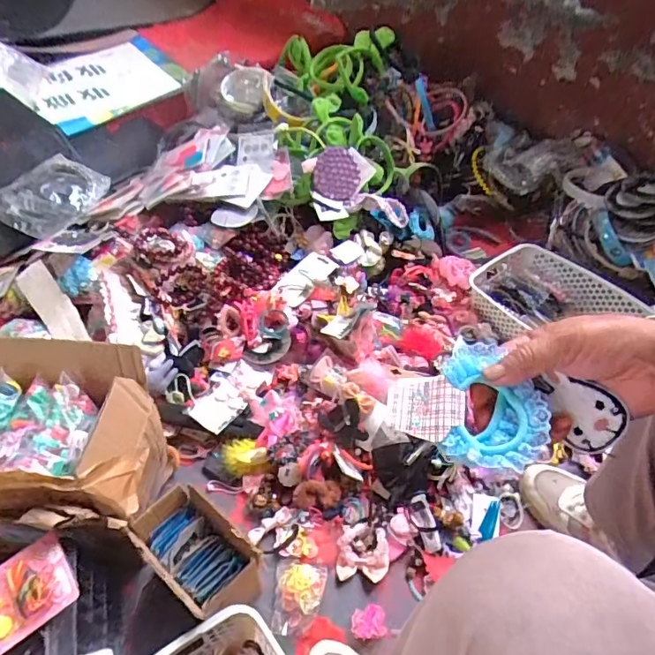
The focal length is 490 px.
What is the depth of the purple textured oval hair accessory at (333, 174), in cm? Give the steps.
Edges: (337, 146), (337, 201)
Real span ≈ 10.9 cm
Apparent span = 201 - 146 = 55 px
Depth = focal length × real span / apparent span = 490 × 10.9 / 55 = 97.1 cm
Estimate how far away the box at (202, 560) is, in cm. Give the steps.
Edges: (159, 498), (254, 603)
Real span ≈ 17.7 cm
Apparent span = √((254 - 159)² + (603 - 498)²) = 142 px
Depth = focal length × real span / apparent span = 490 × 17.7 / 142 = 61.1 cm
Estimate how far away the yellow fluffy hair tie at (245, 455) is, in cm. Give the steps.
Edges: (221, 458), (268, 458)
Real span ≈ 7.0 cm
Apparent span = 268 - 221 = 47 px
Depth = focal length × real span / apparent span = 490 × 7.0 / 47 = 73.0 cm
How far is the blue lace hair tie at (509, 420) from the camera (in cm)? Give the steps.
Edges: (494, 343), (495, 471)
Real span ≈ 8.5 cm
Apparent span = √((495 - 494)² + (471 - 343)²) = 128 px
Depth = focal length × real span / apparent span = 490 × 8.5 / 128 = 32.5 cm
